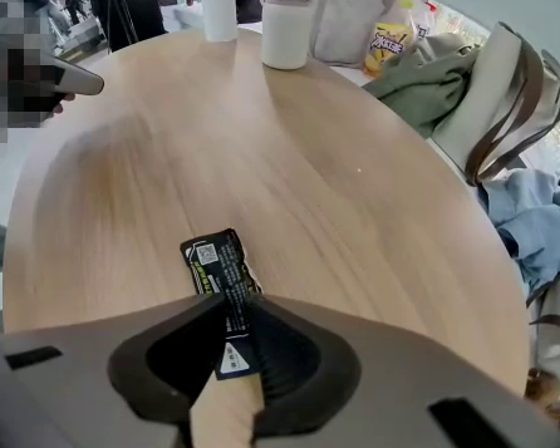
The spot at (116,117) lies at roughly 16.0 centimetres from the camera.
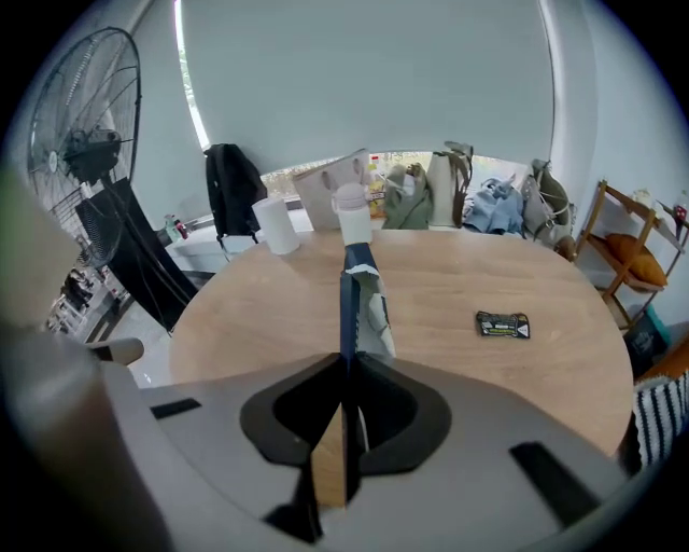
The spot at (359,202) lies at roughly 30.0 centimetres from the camera.
